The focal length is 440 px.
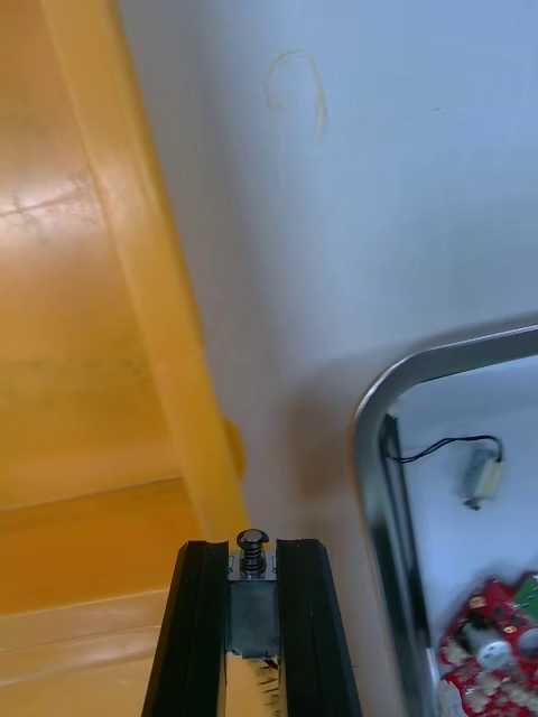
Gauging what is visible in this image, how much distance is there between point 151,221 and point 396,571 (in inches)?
6.94

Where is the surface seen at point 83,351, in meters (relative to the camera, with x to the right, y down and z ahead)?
(-0.078, 0.002, 0.196)

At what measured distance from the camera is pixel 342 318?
19.2cm

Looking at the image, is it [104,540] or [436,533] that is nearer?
[104,540]

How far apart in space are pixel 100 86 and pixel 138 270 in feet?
0.153

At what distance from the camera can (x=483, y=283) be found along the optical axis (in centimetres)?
18.8

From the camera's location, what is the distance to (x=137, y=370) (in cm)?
19.8

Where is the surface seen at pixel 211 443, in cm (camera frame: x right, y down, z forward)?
(-1.4, 2.9, 13.4)

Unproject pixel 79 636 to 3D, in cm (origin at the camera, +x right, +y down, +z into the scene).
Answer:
(-6.4, 10.3, 15.5)

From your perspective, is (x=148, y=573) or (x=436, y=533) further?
(x=436, y=533)

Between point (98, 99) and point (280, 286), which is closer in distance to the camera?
point (98, 99)

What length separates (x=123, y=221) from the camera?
11.9 centimetres

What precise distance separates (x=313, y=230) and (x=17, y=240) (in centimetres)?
12.4

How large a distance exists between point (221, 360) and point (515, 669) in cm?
22.0

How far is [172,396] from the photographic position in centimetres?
13.1

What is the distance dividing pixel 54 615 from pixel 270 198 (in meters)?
0.175

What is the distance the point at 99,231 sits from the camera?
0.182 m

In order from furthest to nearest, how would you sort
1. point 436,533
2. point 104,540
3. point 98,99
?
point 436,533 → point 104,540 → point 98,99

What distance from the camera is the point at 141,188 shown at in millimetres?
116

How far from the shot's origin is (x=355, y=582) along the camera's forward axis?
228mm

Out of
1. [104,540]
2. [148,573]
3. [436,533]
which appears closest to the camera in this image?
[148,573]

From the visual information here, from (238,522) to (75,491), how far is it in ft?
0.365

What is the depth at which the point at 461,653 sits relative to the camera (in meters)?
0.222
